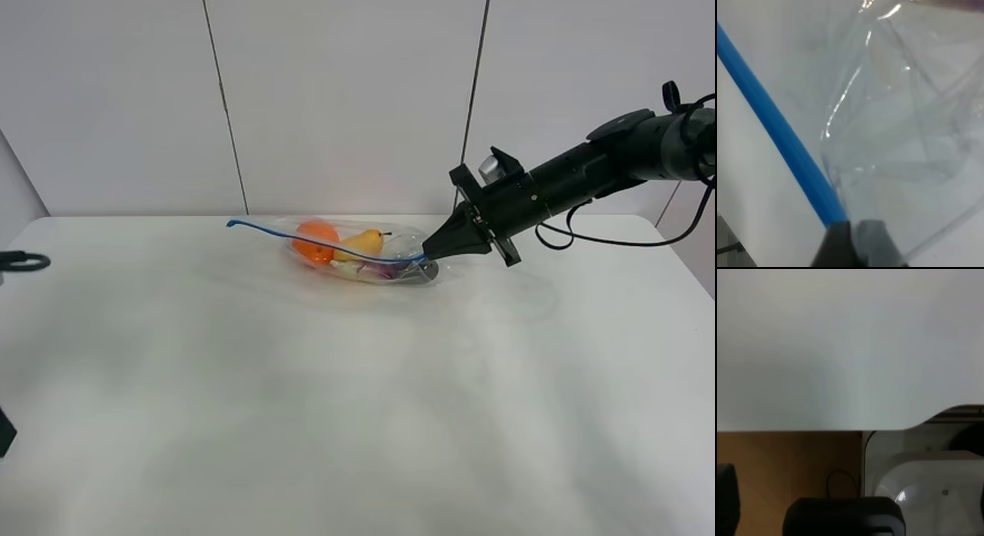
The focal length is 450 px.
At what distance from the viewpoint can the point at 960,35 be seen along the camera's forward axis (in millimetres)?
294

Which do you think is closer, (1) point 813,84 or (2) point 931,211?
(2) point 931,211

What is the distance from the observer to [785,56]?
463mm

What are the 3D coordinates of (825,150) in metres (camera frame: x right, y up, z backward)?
(-0.023, -0.016, -0.415)

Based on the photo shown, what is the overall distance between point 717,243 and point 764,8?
249.3 centimetres

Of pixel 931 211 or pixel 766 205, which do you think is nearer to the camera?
pixel 931 211

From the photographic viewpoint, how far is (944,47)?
305mm

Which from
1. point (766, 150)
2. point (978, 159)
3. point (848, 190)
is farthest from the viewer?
point (766, 150)

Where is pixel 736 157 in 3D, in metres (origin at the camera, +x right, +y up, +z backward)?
(-0.145, -0.031, -0.572)

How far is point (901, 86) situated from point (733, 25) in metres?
0.29

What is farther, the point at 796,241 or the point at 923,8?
the point at 796,241

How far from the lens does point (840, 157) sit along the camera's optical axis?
39.5 centimetres

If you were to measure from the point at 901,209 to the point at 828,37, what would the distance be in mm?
165

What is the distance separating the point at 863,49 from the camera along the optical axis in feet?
1.20

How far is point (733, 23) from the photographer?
1.775ft

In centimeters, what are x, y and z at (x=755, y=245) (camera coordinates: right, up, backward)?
(-11.6, -13.8, -55.4)

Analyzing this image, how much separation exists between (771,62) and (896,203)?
0.22m

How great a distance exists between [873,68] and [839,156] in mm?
86

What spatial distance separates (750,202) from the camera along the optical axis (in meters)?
0.56

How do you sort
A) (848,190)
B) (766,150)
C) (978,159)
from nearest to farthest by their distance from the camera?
(978,159) → (848,190) → (766,150)

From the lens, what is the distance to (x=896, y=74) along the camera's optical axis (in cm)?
34.1

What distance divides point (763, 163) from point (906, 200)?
225 mm

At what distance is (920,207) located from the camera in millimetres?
331
